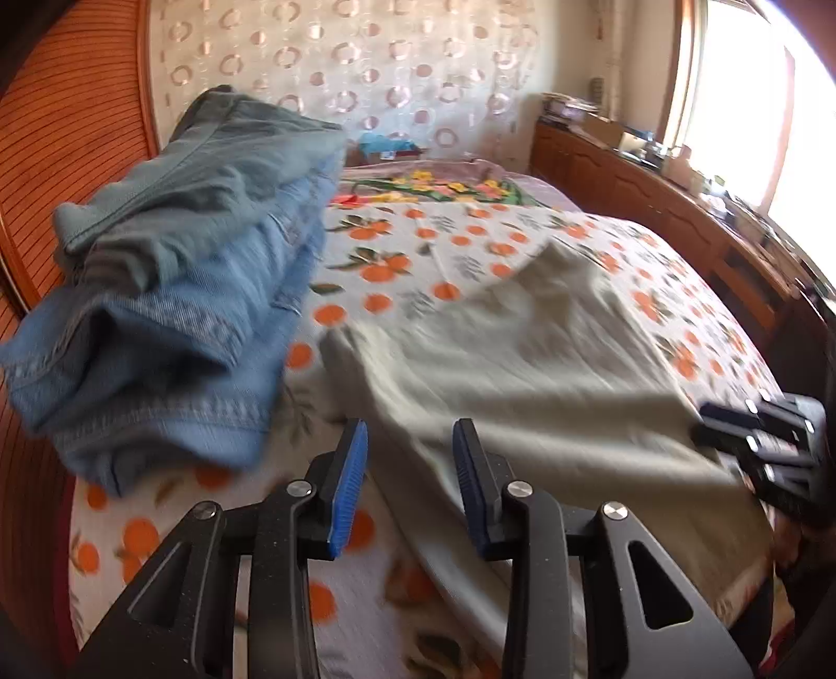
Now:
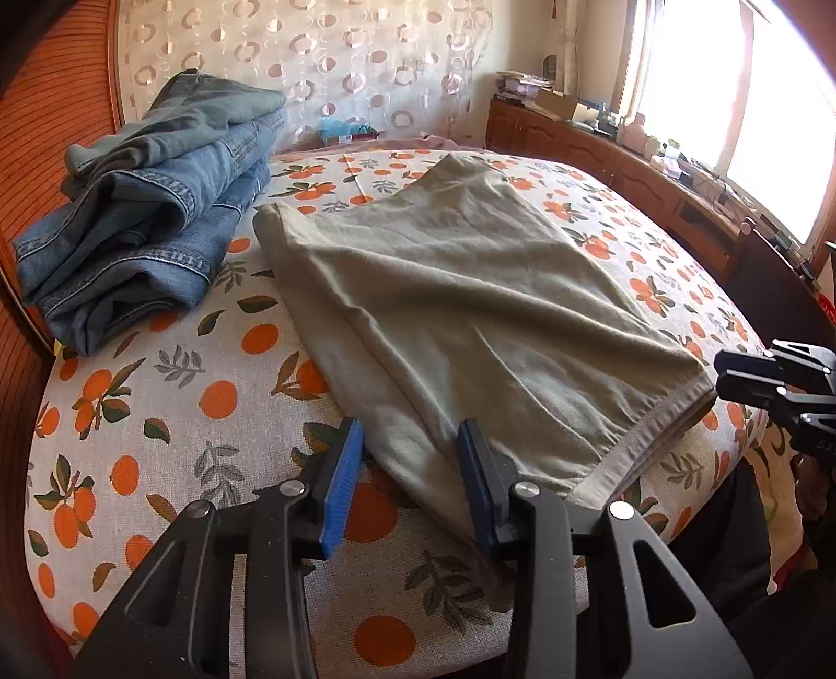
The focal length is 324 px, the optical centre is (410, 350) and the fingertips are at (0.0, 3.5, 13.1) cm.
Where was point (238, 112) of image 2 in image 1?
[291, 167]
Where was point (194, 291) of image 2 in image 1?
[250, 450]
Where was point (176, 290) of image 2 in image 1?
[227, 458]
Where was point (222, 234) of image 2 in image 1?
[278, 356]
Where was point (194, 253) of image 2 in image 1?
[245, 397]
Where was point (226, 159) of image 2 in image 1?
[278, 248]
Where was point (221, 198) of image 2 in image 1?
[273, 297]
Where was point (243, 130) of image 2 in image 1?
[297, 191]
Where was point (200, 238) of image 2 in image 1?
[251, 371]
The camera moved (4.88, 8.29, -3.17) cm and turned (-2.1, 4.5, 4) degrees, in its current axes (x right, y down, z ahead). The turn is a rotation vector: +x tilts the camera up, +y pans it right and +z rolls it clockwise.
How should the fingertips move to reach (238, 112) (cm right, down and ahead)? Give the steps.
Same point in image 1: (291, 167)
Lens distortion: too large to triangulate
Depth ≈ 16.9 cm
Right of the camera ≈ -13.0 cm
Down from the camera ≈ -18.1 cm
Offset = (right, down, depth) - fingertips = (-13.0, -18.1, 16.9) - (0.0, 3.5, 13.1) = (-13.0, -21.6, 3.8) cm
Would the fingertips close on that exact spot? no
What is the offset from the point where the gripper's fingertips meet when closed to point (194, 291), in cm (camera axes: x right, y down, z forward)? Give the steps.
Same point in image 1: (250, 450)
Lens distortion: too large to triangulate
Depth ≈ 15.8 cm
Right of the camera ≈ -12.8 cm
Down from the camera ≈ -3.5 cm
Offset = (right, down, depth) - fingertips = (-12.8, -3.5, 15.8) - (0.0, 3.5, 13.1) = (-12.8, -7.0, 2.7) cm
Would the fingertips close on that exact spot? no
